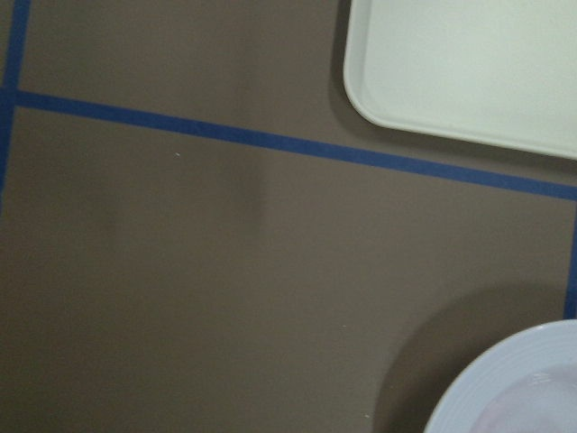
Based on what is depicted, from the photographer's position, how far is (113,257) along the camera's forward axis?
28.1 cm

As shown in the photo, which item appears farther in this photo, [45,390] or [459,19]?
[459,19]

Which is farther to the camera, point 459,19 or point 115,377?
point 459,19

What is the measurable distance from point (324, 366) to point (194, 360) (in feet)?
0.291

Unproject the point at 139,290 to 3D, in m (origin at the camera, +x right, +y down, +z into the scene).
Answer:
(-0.100, 0.048, 0.282)

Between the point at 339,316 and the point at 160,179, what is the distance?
0.155m

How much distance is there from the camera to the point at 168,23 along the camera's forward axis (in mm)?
287

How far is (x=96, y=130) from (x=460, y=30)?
0.263 m

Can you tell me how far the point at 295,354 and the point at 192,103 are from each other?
18.7 centimetres

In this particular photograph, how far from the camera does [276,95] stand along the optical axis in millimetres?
292

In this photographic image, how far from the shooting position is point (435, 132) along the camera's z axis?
29.3 cm

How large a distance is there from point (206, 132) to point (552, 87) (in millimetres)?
250

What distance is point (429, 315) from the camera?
295 millimetres

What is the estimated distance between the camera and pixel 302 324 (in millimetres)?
290

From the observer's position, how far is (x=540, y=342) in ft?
0.893

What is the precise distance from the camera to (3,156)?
10.81 inches

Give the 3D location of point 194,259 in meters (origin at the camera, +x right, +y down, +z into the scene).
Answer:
(-0.064, 0.027, 0.285)

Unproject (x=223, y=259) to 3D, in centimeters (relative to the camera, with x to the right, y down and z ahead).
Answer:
(-4.5, 2.8, 28.7)

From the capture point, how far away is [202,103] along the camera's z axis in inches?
11.34

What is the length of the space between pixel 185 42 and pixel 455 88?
0.191 meters
